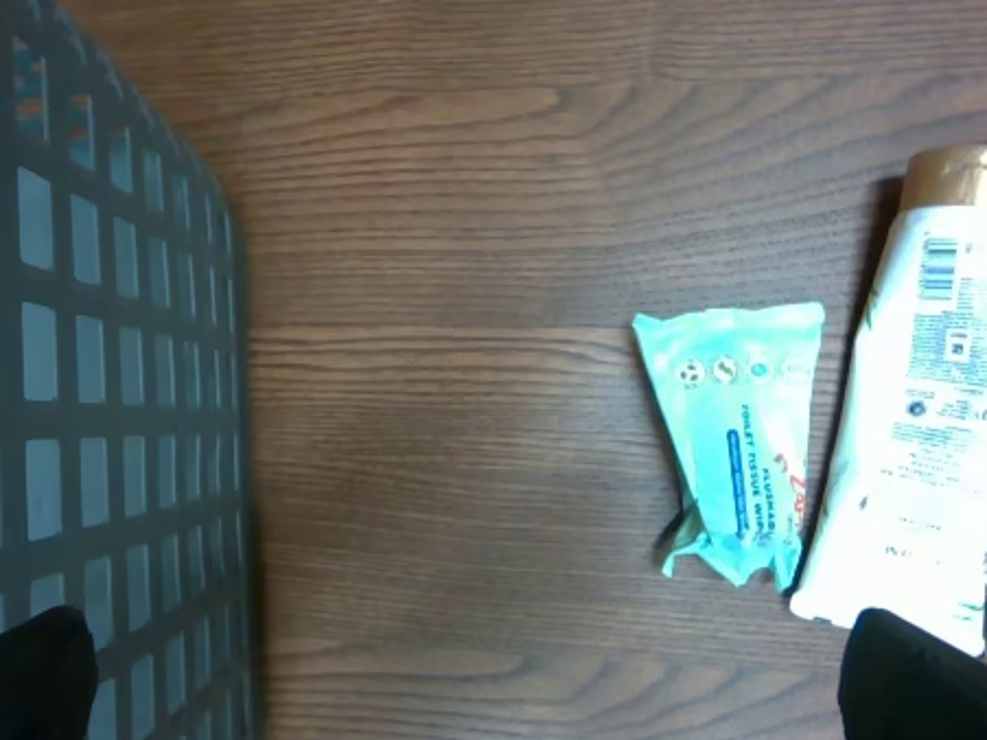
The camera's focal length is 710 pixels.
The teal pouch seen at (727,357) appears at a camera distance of 0.315 m.
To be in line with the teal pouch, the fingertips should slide 0.121 m to the right.
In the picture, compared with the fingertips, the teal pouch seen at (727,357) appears higher.
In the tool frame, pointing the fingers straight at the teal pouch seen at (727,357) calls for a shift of 0.121 m to the right and 0.051 m down.
